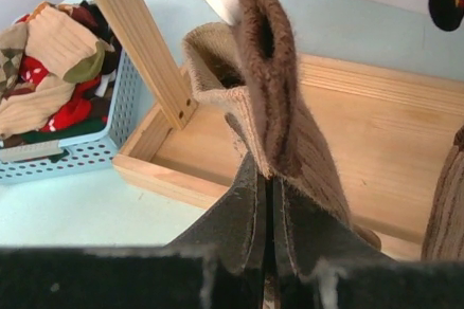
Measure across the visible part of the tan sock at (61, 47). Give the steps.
True size ≈ 7.3 cm
Endpoints: (47, 68), (79, 23)
Size in pixels = √((79 - 47)² + (68 - 23)²) = 55 px
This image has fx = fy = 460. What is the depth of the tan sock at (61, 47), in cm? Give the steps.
Distance = focal length × true size / size in pixels = 460 × 7.3 / 55 = 61.1 cm
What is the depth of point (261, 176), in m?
0.115
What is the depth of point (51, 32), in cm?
62.5
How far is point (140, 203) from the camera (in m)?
0.578
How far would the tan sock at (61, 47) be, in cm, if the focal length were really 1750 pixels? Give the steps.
Distance = focal length × true size / size in pixels = 1750 × 7.3 / 55 = 232.3 cm
